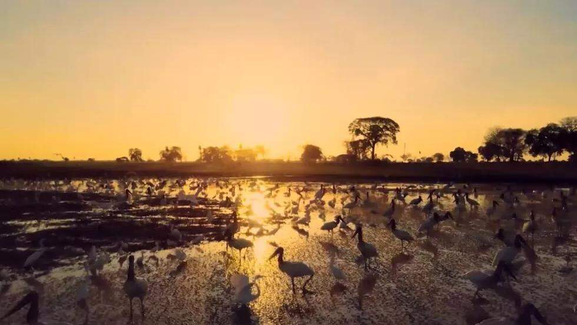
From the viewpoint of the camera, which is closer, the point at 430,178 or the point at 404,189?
the point at 404,189

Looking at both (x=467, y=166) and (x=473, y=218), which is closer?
(x=473, y=218)

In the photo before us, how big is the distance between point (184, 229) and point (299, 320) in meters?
9.60

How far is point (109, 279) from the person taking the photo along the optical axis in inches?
387

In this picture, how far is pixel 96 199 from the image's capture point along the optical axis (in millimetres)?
27500

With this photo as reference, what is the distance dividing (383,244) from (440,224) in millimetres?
5123

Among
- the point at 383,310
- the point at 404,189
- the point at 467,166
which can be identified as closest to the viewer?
the point at 383,310

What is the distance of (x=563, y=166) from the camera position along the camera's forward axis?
207 feet

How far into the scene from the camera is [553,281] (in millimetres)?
9500

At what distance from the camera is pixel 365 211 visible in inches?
844

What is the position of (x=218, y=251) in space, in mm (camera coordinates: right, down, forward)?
(-2109, 2656, 12641)

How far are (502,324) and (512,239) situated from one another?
23.0ft

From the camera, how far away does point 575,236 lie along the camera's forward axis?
47.9 feet

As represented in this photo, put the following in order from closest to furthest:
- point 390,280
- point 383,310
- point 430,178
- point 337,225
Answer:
point 383,310, point 390,280, point 337,225, point 430,178

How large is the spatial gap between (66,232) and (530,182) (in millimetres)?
47243

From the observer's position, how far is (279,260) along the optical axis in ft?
30.4

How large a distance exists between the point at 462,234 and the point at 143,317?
1158 cm

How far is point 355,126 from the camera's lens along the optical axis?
255 feet

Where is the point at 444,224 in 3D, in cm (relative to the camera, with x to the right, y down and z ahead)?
(640, 255, 1733)

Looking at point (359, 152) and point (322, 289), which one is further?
point (359, 152)

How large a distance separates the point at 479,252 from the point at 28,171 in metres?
68.7

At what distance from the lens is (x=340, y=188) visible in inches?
1396

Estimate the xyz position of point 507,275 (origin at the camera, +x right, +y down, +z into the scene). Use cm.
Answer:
(479, 246, 920)
